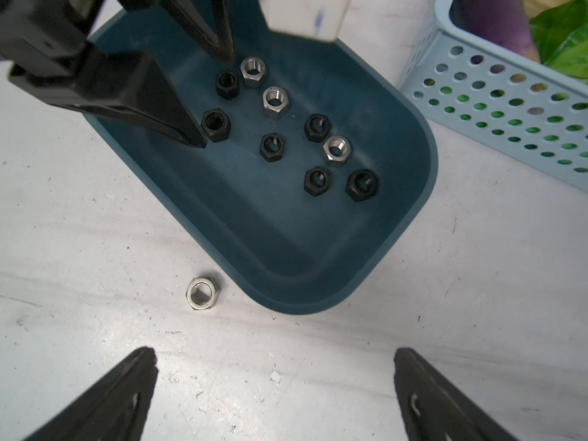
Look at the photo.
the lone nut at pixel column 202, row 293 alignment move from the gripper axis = 63 mm to the left, then 56 mm down.
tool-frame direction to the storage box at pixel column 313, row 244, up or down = Down.
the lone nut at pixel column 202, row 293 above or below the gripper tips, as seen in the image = Above.
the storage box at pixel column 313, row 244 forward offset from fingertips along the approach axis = 123 mm.
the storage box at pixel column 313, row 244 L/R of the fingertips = Right.
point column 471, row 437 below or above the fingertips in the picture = Below.
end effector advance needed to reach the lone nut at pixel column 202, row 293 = 98 mm.
